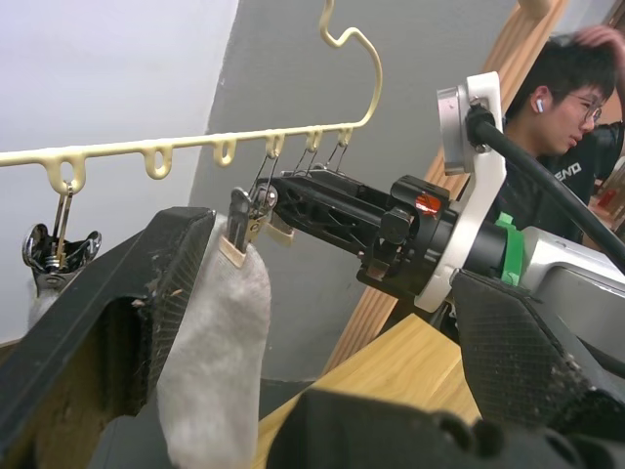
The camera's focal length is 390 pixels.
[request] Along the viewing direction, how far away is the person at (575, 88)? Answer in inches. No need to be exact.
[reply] About 32 inches.
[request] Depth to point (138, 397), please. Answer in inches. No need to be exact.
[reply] About 3 inches.
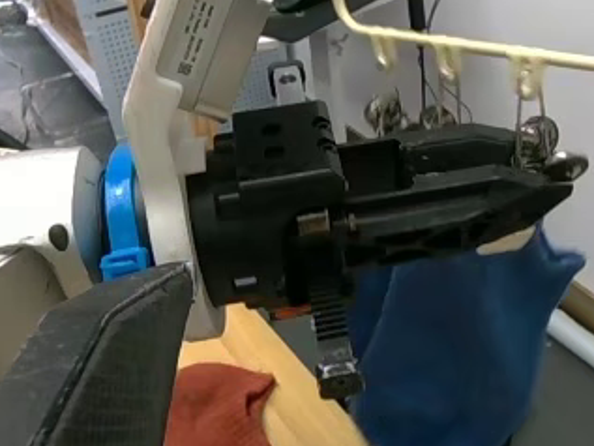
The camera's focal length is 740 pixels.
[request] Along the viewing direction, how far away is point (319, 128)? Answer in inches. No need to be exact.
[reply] About 9 inches.
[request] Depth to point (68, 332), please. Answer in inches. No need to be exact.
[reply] About 3 inches.
